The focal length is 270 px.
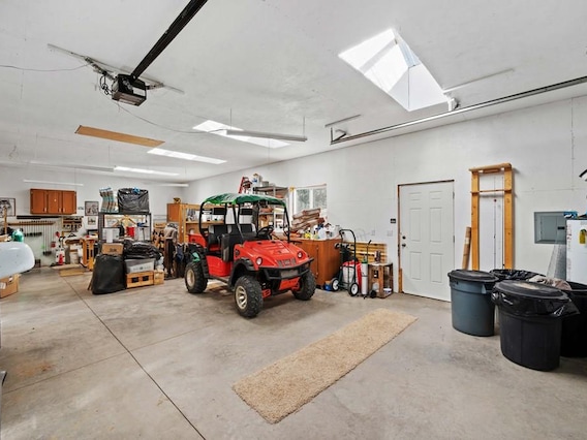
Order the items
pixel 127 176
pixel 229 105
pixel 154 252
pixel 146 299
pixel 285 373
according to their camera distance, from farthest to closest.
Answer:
pixel 127 176 → pixel 154 252 → pixel 146 299 → pixel 229 105 → pixel 285 373

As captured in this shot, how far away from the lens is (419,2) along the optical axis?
2.02m

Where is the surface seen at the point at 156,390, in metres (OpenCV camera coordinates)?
(-1.16, 1.45, 2.35)

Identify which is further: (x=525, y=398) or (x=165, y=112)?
(x=165, y=112)

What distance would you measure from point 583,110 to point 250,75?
438 centimetres

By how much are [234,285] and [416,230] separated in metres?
3.47

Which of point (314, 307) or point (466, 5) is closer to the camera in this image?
point (466, 5)

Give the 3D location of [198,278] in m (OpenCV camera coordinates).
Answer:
(-1.78, 1.10, 5.21)

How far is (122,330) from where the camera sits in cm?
365

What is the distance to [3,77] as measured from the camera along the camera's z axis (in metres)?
3.28

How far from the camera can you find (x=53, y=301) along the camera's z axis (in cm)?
502

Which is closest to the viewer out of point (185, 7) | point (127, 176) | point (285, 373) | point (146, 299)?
point (185, 7)

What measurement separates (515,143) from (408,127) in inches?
62.6

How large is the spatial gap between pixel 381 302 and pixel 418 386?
242 cm

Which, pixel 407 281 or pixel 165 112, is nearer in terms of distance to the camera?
pixel 165 112

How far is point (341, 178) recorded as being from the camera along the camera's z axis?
245 inches

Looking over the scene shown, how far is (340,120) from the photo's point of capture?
14.7ft

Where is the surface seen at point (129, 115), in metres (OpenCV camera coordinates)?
(-2.63, -1.69, 4.49)

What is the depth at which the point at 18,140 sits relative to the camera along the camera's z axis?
19.2ft

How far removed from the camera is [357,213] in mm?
5938

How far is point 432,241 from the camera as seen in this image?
4.83m

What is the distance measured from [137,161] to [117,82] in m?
5.77

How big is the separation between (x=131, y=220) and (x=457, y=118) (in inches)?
336
